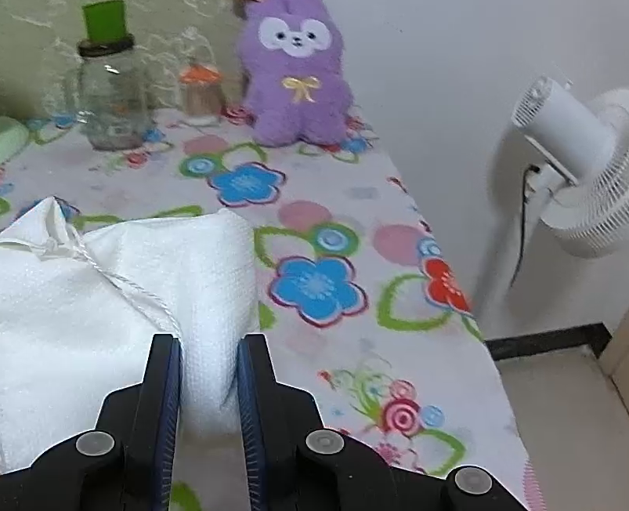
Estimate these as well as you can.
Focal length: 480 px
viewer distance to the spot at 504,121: 79.8 centimetres
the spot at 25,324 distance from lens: 11.0 centimetres
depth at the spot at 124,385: 11.1 centimetres
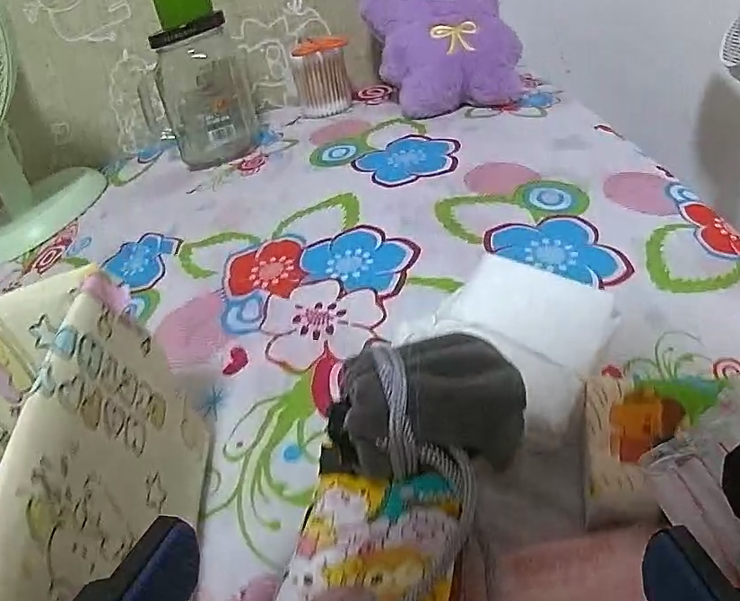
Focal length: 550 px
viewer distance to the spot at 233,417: 24.1 centimetres
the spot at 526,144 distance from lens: 41.1 centimetres
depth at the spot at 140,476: 16.0 centimetres
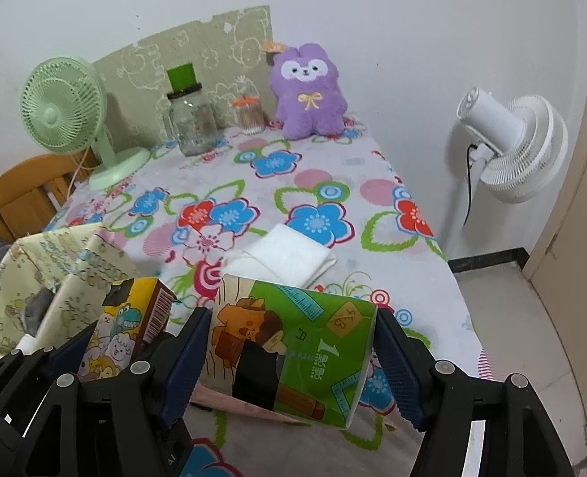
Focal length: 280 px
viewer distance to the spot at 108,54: 44.8 centimetres
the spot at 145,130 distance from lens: 60.6 centimetres
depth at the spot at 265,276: 23.3 centimetres
